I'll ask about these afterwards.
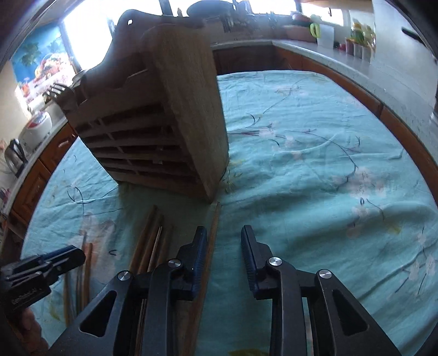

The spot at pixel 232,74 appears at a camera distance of 36.1 cm.
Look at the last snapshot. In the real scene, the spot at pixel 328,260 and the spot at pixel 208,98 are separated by 14.5 cm, point to point.
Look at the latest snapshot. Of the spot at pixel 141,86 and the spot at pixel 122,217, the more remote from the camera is the spot at pixel 122,217.
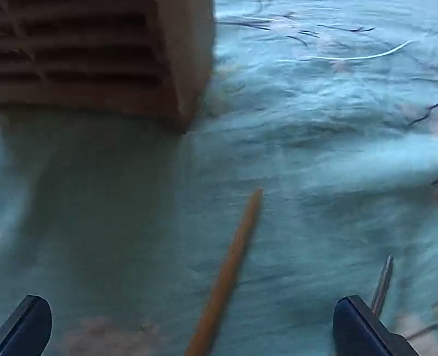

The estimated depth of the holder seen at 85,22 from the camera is 11.1 cm.
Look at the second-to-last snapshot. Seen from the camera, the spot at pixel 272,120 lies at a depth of 20.7 cm.
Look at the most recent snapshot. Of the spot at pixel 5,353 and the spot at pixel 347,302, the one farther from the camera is the spot at pixel 347,302.
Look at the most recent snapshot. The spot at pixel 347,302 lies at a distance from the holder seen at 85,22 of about 13.6 cm.
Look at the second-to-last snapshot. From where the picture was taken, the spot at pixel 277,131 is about 19.0 cm away.
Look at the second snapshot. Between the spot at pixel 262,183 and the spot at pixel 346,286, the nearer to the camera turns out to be the spot at pixel 346,286.
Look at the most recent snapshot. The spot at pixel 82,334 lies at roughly 10.5 cm from the camera.
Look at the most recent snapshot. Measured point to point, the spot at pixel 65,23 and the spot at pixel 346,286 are 14.5 cm apart.
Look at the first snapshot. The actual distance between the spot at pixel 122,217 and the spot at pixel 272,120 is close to 21.7 cm.
